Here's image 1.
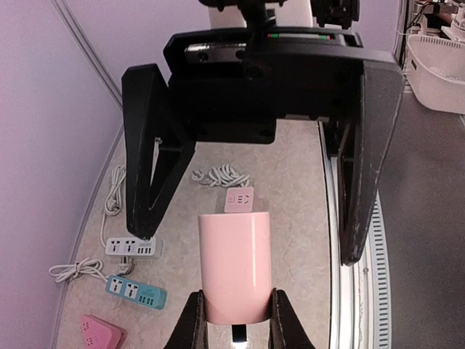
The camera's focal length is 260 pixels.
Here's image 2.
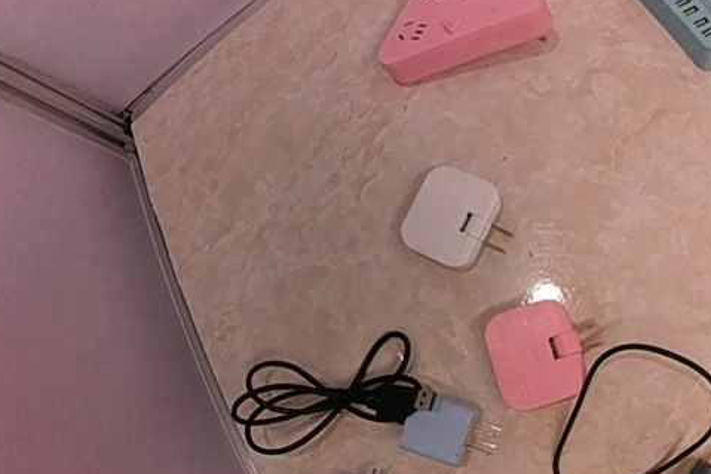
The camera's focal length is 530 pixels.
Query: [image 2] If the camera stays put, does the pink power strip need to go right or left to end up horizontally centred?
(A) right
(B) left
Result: (B) left
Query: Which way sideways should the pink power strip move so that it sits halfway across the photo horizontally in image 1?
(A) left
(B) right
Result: (B) right
